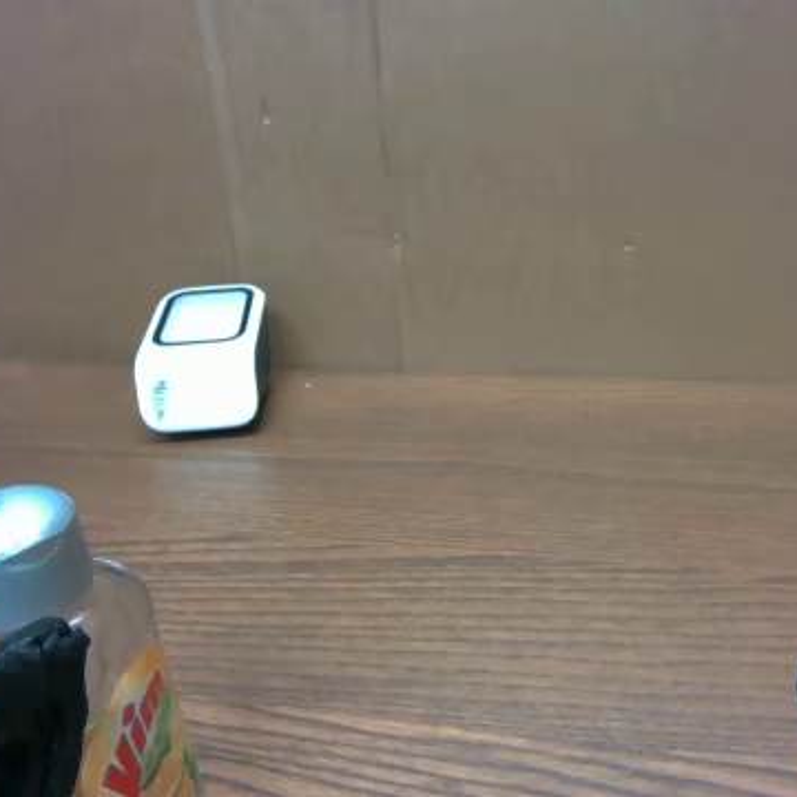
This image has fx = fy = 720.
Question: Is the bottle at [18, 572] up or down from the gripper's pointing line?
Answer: Go down.

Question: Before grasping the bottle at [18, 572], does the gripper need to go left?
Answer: yes

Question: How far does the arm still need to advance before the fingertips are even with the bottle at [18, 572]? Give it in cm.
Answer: 6.2 cm along the approach axis.

